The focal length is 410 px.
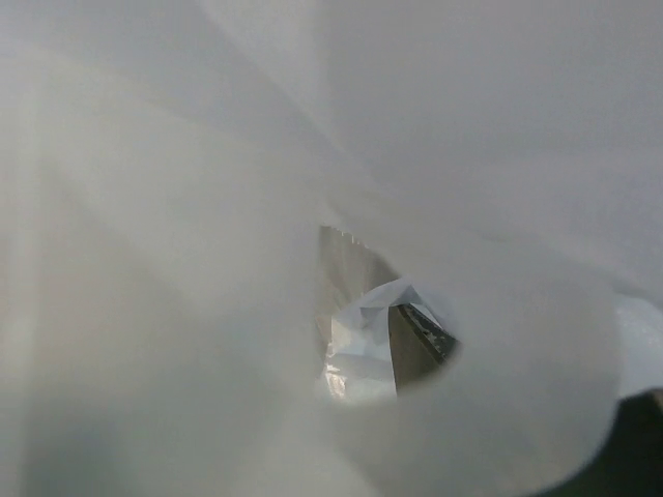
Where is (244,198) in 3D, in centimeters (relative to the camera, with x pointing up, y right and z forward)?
(3.6, -5.8, 27.1)

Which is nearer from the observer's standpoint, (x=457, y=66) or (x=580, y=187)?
(x=580, y=187)

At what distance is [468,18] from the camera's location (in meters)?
0.180

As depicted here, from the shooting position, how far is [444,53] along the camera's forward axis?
188 millimetres

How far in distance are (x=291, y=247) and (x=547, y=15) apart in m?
0.172

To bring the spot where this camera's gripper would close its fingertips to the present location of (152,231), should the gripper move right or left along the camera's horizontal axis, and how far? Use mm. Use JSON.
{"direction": "left", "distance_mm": 121}

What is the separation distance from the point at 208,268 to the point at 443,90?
7.07 inches

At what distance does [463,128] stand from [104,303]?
255mm

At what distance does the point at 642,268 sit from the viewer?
14.7cm

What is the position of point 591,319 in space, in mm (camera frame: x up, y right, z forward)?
(-27, 103, 160)

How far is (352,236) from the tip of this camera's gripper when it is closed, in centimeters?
8.3

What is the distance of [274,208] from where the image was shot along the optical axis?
262mm

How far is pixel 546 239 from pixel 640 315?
1.68 inches

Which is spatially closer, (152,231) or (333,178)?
(333,178)

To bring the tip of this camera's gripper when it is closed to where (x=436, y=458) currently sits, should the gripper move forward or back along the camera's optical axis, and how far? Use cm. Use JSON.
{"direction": "back", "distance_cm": 6.1}

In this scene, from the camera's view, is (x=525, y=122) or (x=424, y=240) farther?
(x=424, y=240)

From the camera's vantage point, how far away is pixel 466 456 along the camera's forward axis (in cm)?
7.1

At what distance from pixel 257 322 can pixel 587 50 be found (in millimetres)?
219

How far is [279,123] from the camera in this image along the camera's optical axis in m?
0.260

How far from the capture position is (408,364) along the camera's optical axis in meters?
0.115

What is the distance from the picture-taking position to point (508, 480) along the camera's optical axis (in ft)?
0.198

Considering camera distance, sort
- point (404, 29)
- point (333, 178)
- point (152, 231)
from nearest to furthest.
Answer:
point (404, 29), point (333, 178), point (152, 231)

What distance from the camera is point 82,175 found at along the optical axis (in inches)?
11.75

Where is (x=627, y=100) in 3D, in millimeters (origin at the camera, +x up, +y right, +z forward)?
(55, 108, 147)

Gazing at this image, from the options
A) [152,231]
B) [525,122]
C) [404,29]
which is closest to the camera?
[525,122]

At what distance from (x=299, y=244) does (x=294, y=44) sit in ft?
0.403

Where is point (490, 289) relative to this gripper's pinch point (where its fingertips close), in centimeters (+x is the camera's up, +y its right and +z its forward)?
(0.3, 7.6, 3.6)
